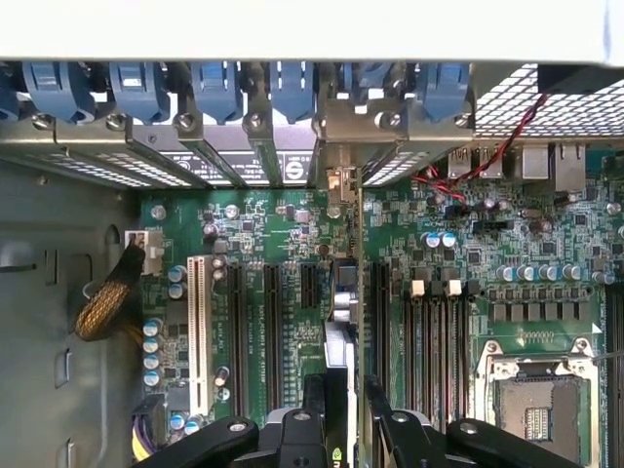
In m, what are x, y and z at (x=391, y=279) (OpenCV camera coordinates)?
(0.047, 0.024, 0.224)

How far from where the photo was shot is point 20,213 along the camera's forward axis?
0.135 meters

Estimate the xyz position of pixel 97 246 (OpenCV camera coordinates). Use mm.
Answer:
(-105, 4, 188)

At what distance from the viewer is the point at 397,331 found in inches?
8.84

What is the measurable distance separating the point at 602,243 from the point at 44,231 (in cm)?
29.3

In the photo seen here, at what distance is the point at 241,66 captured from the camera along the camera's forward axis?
10.3 cm

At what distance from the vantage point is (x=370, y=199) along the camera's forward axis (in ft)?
0.739

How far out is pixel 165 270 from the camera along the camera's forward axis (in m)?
0.219

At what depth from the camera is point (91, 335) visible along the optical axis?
0.514ft

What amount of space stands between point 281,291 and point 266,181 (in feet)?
0.206

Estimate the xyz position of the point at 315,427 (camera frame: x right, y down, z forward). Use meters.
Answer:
(0.001, 0.047, 0.095)

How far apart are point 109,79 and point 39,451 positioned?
137 millimetres

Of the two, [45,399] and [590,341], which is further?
[590,341]

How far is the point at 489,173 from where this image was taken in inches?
8.32

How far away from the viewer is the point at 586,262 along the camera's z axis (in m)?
0.230

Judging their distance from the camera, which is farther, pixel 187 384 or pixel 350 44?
pixel 187 384

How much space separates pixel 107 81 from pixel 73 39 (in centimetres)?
4.1

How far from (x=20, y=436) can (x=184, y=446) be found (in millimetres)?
92

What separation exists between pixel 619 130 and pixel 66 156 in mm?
236

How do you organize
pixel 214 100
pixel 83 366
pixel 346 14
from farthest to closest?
pixel 83 366 → pixel 214 100 → pixel 346 14

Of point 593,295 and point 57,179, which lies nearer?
point 57,179

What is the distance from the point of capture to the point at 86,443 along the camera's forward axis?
17.3cm

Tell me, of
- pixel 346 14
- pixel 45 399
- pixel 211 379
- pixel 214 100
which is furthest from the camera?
pixel 211 379
